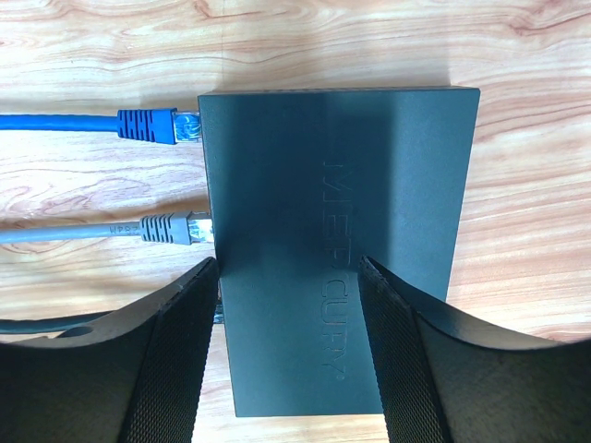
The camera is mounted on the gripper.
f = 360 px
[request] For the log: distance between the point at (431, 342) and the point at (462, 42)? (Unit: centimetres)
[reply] 12 cm
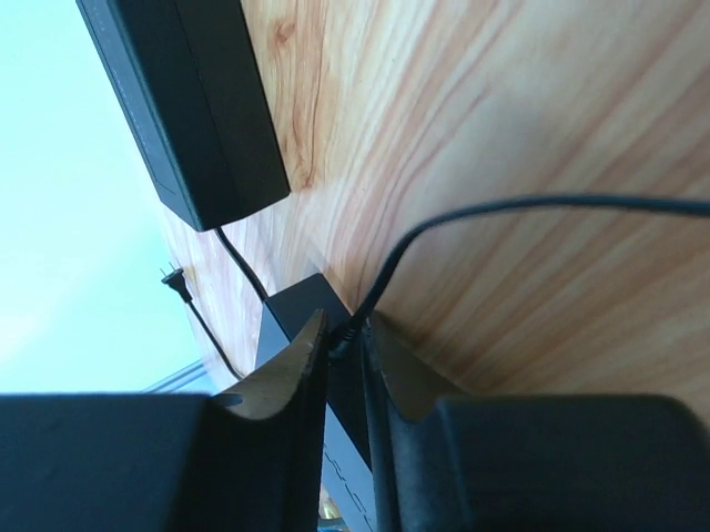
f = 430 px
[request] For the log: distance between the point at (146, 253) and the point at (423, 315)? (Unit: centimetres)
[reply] 57 cm
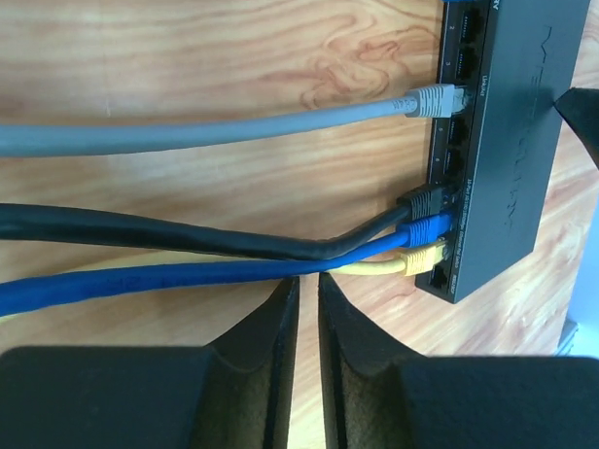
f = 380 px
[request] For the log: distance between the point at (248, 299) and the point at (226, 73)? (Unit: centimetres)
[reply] 8 cm
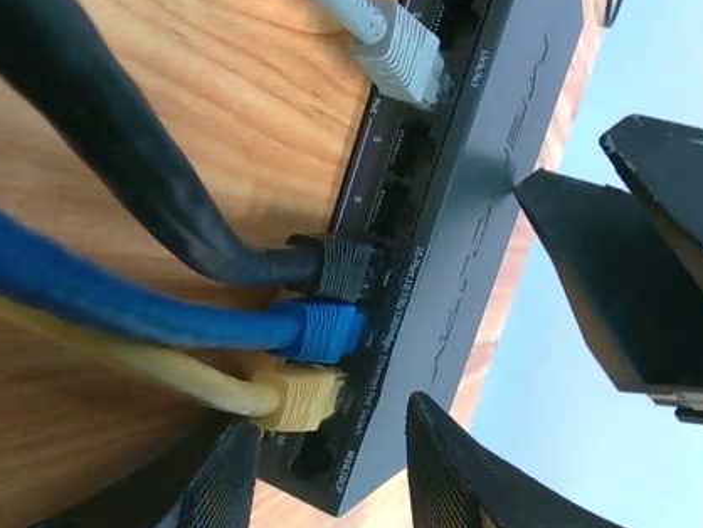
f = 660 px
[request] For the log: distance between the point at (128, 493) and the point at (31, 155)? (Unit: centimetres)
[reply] 4 cm
